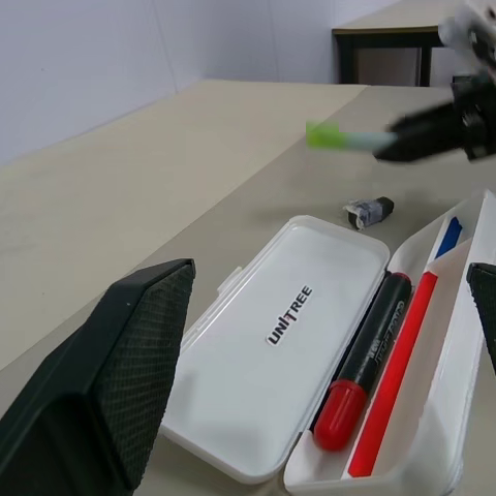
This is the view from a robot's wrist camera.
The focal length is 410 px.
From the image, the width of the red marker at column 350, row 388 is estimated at 18 millimeters.
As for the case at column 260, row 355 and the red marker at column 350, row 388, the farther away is the case.
